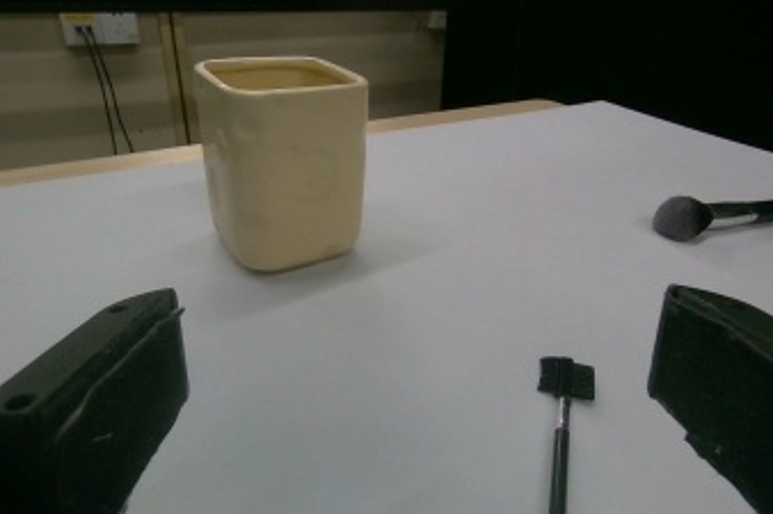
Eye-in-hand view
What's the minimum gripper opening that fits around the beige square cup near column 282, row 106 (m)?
~0.091 m
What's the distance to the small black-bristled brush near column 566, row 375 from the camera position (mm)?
~240 mm
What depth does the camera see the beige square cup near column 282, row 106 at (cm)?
~24.4 cm
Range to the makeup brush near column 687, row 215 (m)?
~0.362 m
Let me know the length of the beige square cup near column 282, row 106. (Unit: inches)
~5.3 in
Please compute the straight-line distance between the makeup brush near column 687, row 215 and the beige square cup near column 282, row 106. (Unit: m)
~0.303 m
